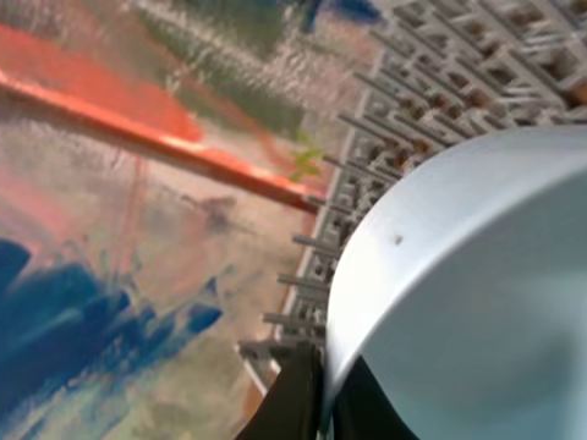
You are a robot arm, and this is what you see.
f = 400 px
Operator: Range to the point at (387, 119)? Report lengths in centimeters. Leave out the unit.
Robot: 50.2
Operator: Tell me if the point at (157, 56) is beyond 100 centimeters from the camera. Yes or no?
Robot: No
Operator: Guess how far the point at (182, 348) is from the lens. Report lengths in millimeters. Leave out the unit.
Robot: 620
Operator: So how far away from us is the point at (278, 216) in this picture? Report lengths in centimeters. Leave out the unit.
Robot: 62.4
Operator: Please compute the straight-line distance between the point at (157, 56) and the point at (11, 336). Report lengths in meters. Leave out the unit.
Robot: 0.397
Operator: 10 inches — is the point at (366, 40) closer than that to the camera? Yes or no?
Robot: No
